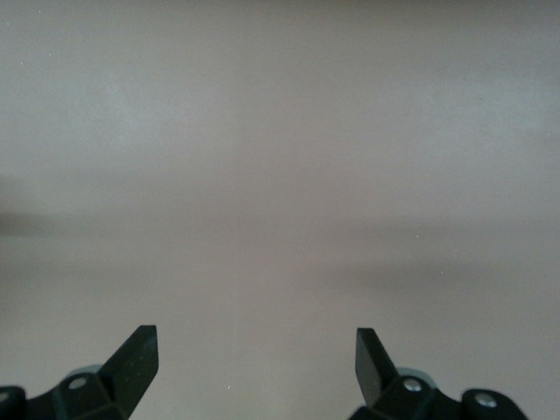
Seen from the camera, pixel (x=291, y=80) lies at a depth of fifty-two centimetres.
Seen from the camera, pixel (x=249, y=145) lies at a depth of fifty-four centimetres.
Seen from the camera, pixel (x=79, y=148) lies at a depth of fifty-three centimetres.
